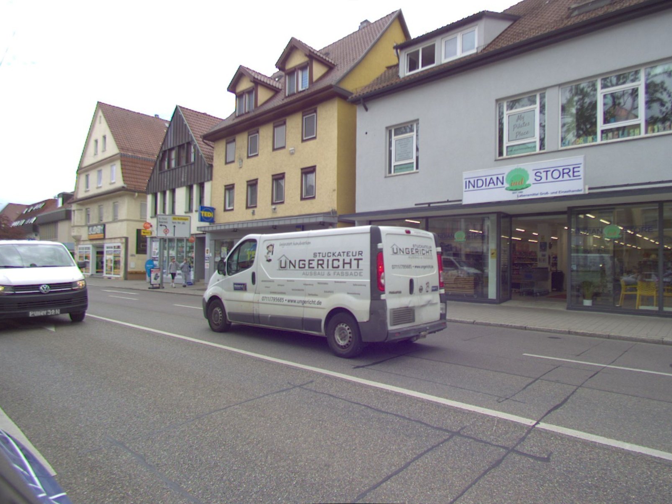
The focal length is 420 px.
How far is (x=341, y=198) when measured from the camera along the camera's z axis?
18551 mm

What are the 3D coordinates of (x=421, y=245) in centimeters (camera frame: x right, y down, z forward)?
(110, -7, 531)

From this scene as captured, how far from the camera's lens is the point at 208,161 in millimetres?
26309

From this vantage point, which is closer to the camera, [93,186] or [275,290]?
[275,290]

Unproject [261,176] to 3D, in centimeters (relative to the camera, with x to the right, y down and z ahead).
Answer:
(-388, -388, 2224)

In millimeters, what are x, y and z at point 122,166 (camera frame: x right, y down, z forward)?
(-17194, -6676, 34742)

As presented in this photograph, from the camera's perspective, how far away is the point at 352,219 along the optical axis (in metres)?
16.9

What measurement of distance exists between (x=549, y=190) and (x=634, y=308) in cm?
376

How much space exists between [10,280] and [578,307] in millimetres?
14291

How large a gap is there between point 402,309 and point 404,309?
33mm

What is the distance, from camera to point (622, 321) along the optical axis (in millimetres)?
9701

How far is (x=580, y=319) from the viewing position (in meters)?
10.0

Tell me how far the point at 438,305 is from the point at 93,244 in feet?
136

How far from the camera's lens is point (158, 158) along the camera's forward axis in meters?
37.1

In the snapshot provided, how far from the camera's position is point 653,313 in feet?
34.6

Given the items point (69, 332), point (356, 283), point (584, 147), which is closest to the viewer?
point (356, 283)

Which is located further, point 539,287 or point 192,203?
point 192,203

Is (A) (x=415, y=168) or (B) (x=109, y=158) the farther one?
(B) (x=109, y=158)

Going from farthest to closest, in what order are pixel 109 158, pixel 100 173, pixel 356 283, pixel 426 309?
pixel 100 173 → pixel 109 158 → pixel 356 283 → pixel 426 309

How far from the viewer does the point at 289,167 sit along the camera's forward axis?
20.7 metres

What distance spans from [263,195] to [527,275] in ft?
43.3

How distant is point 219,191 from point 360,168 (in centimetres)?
1097

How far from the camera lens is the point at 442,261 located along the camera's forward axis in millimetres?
5284
